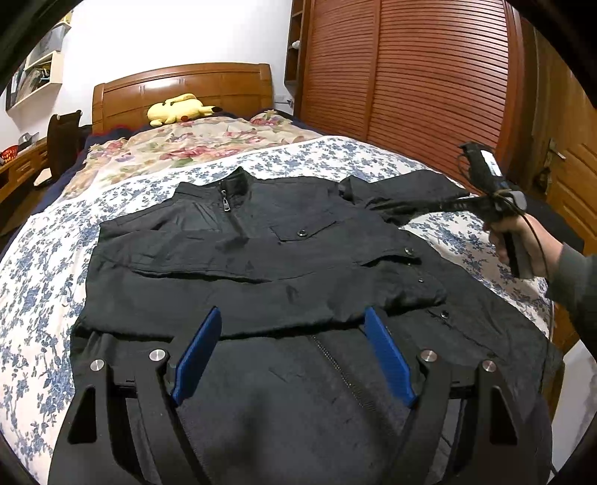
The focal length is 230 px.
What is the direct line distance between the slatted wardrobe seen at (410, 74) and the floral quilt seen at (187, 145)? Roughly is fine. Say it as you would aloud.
one hundred centimetres
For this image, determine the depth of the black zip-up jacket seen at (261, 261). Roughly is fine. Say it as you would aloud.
twenty-eight centimetres
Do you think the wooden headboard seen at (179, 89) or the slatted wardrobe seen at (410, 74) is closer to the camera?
the slatted wardrobe
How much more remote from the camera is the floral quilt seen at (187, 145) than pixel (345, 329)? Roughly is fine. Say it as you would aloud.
sixty-five centimetres
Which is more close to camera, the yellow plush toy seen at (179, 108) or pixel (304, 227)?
pixel (304, 227)
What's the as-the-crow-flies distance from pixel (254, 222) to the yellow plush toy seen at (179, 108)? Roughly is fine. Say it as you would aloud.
one hundred thirty-one centimetres
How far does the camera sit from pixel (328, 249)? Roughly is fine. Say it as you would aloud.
thirty-one centimetres
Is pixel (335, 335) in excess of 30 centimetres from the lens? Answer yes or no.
no
